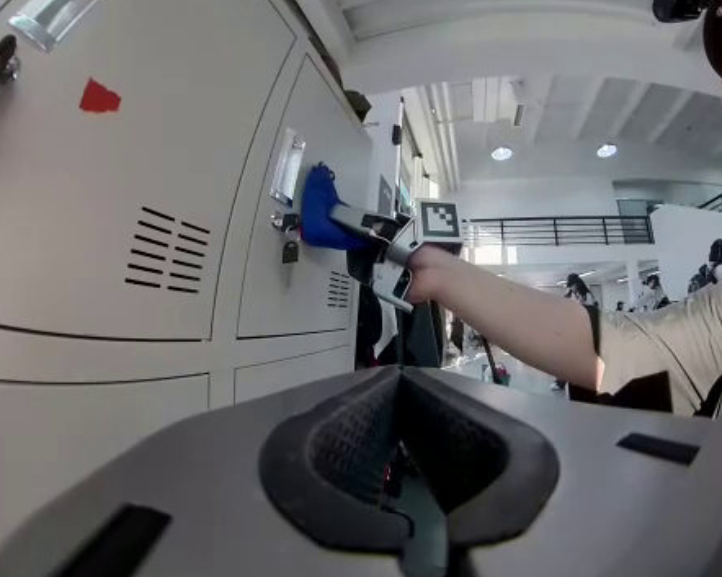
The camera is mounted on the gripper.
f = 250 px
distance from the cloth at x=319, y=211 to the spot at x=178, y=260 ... 0.20 m
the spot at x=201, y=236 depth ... 0.21 m
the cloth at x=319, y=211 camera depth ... 0.35 m
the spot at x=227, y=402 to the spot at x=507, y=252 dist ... 6.48 m
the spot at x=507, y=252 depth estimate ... 5.43 m
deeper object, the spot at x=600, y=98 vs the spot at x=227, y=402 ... The spot at x=600, y=98
